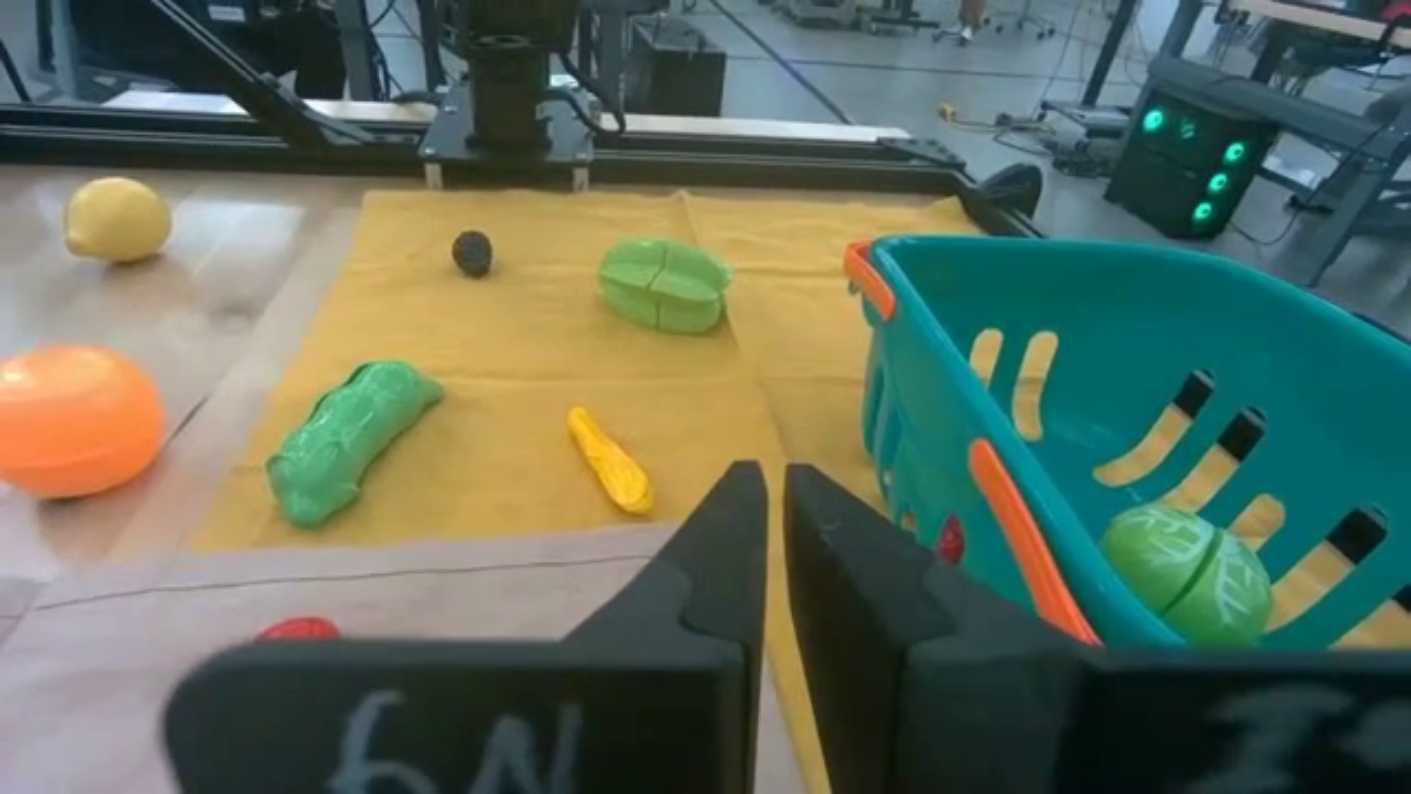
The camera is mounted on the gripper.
Longest visible extent of the bumpy green vegetable at pixel column 375, row 406? Answer in centimetres.

7.8

